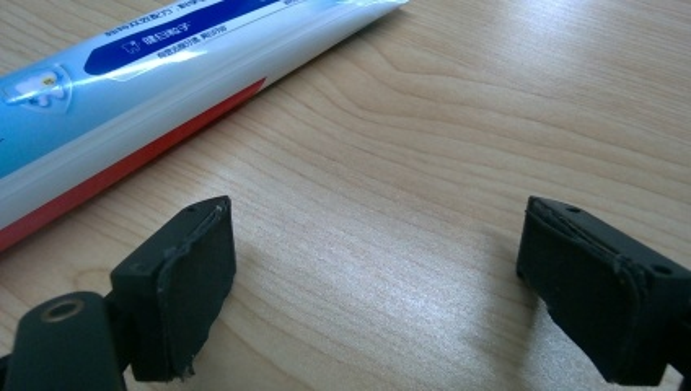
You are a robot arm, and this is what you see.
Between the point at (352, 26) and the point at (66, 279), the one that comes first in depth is the point at (66, 279).
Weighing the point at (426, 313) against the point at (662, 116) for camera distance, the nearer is the point at (426, 313).
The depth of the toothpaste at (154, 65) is 10.3cm.
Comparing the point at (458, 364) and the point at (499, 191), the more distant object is the point at (499, 191).
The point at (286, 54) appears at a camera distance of 12.5cm.
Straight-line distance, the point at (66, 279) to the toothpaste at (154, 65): 6.7cm.
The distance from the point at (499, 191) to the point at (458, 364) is 5.5cm.
